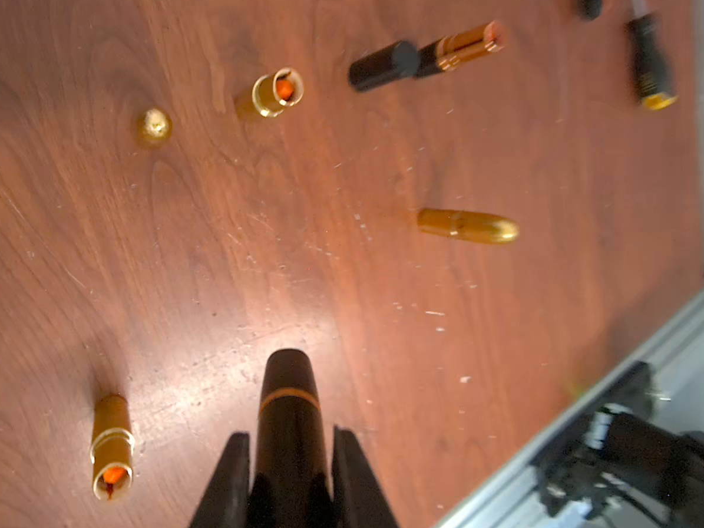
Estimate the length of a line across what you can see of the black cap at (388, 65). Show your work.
Physical span ≈ 4.7 cm
Edges: (350, 83), (418, 52)
Span in pixels = √((418 - 350)² + (83 - 52)²) = 75 px
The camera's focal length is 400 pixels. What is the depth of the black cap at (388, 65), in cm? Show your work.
Depth = focal length × physical span / span in pixels = 400 × 4.7 / 75 = 25.1 cm
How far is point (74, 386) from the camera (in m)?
0.218
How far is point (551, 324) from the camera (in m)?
0.397
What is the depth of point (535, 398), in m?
0.396
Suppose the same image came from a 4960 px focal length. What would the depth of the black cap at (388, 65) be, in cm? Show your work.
Depth = focal length × physical span / span in pixels = 4960 × 4.7 / 75 = 310.8 cm
